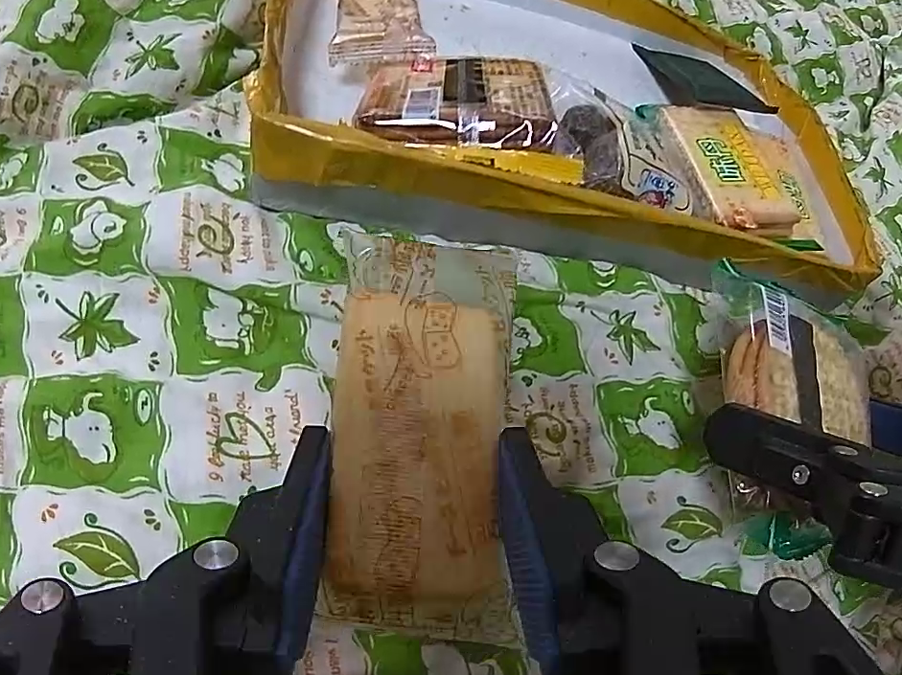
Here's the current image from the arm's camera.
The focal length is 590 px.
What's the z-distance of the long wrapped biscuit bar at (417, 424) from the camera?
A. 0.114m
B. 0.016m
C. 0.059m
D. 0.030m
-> A
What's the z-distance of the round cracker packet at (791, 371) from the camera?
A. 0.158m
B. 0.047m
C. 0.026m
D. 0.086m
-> A
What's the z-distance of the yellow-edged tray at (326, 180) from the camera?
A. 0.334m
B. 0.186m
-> B
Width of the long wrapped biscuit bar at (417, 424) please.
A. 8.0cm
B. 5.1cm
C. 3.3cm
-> C
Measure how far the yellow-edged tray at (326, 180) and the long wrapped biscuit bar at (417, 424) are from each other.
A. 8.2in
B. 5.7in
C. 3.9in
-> C
